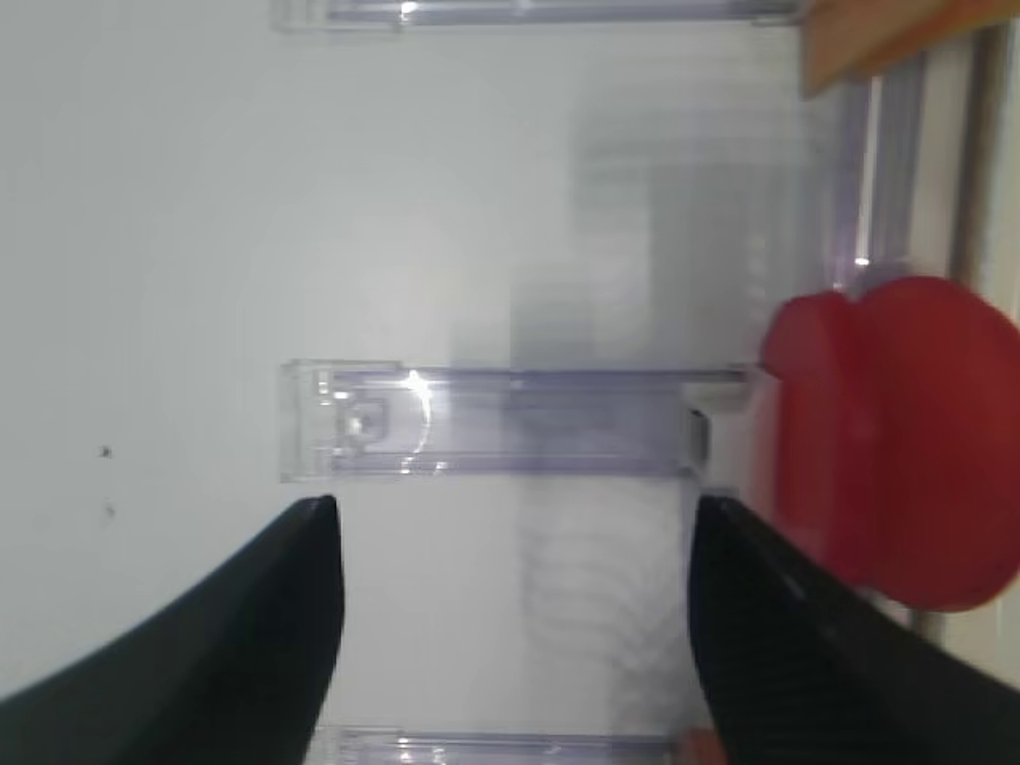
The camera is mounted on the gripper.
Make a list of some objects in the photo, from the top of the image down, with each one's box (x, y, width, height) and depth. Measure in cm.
1. red round object: [857, 277, 163, 333], 17.7 cm
2. red round object: [760, 292, 118, 293], 16.9 cm
3. clear plastic rail: [282, 362, 461, 119], 25.5 cm

